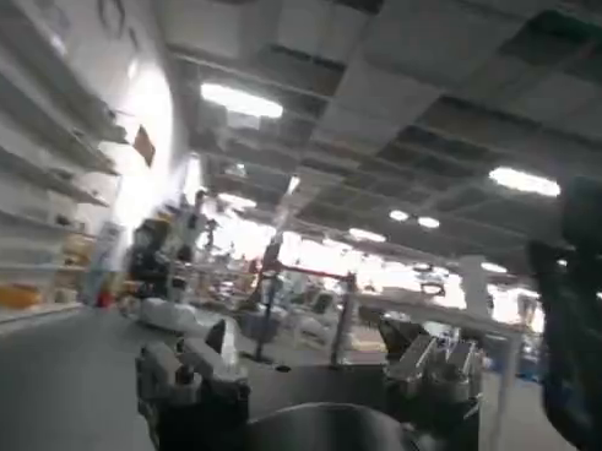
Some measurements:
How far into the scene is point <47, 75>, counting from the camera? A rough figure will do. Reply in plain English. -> The range from the camera to point <47, 75> is 269 centimetres.
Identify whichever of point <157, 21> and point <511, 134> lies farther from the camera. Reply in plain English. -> When point <157, 21> and point <511, 134> are compared by camera distance, the farther is point <511, 134>.
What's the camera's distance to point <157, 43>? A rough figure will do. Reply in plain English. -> From where the picture was taken, point <157, 43> is about 518 centimetres away.
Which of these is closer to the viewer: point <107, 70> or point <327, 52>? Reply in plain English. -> In the comparison between point <107, 70> and point <327, 52>, the closer to the camera is point <107, 70>.
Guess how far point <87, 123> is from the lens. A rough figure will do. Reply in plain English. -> Point <87, 123> appears at a camera distance of 350 centimetres.
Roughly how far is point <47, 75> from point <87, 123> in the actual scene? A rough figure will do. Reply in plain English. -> Taking depth into account, point <47, 75> and point <87, 123> are 83 centimetres apart.
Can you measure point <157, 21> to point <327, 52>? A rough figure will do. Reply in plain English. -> A string stretched from point <157, 21> to point <327, 52> would measure 216 centimetres.
